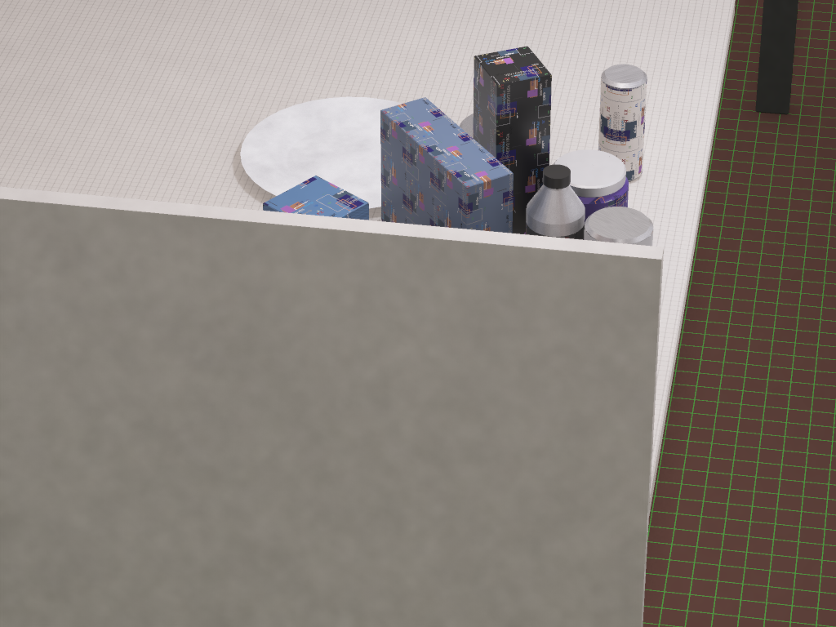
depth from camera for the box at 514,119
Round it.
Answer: 3.2 m
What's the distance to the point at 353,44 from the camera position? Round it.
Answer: 3.6 m
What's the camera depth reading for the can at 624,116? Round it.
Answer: 3.3 m
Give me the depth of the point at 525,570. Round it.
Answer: 2.7 m
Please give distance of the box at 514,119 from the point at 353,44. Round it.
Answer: 0.5 m
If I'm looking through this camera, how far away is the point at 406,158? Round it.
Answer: 3.2 m
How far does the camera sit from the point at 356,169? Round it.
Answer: 3.4 m
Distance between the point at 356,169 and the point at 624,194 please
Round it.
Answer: 0.4 m
